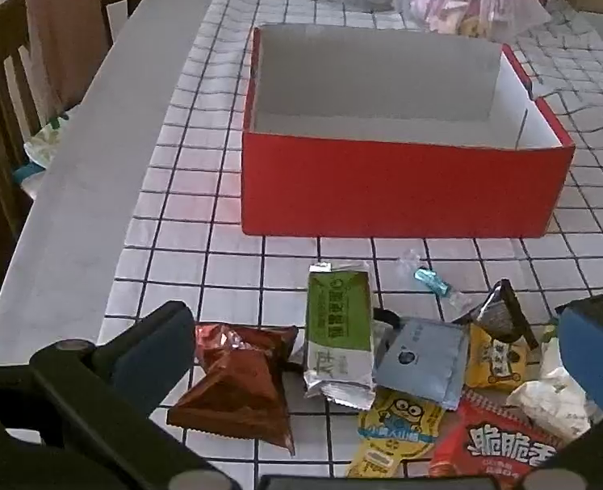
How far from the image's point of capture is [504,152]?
1.528ft

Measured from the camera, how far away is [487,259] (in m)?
0.53

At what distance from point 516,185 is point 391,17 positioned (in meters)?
0.53

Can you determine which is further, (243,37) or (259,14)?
(259,14)

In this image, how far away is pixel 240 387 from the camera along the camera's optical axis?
0.37 meters

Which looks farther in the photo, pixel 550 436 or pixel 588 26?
pixel 588 26

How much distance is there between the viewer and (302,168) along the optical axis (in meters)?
0.48

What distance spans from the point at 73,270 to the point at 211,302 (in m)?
0.12

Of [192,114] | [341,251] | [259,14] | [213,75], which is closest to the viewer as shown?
[341,251]

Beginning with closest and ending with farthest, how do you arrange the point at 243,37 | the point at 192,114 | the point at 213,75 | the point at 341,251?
the point at 341,251 → the point at 192,114 → the point at 213,75 → the point at 243,37

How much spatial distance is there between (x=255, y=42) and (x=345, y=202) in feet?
0.67

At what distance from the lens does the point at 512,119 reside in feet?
2.01

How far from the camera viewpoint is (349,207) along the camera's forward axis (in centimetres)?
51.3

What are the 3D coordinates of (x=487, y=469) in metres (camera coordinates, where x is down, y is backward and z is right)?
(0.142, -0.345, 0.110)

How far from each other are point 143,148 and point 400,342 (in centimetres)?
35.6

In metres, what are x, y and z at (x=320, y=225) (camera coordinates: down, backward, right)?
(-0.017, -0.529, 0.017)

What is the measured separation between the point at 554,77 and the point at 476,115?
221 millimetres

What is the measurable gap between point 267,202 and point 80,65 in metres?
0.69

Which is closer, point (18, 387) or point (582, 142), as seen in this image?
point (18, 387)

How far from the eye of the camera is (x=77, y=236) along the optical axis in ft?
1.71

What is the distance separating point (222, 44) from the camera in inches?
31.98

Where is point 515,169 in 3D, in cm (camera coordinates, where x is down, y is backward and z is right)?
(-6.1, -48.2, 17.8)

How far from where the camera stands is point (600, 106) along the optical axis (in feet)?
2.48
